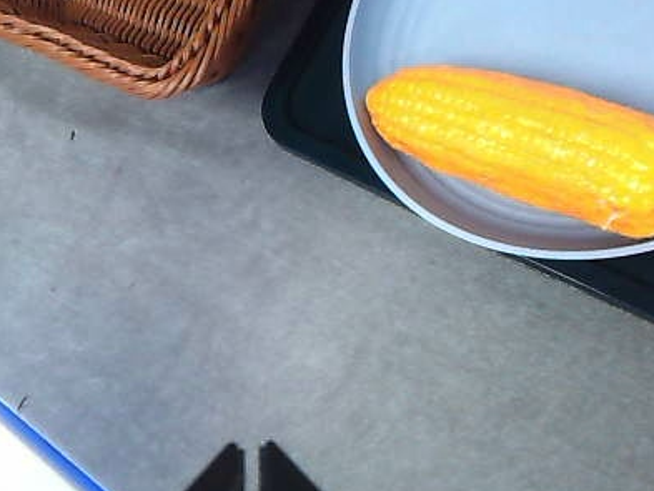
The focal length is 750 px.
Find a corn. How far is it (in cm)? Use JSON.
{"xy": [558, 148], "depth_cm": 27.3}
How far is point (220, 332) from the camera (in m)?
0.369
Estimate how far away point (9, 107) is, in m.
0.471
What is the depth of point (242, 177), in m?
0.384
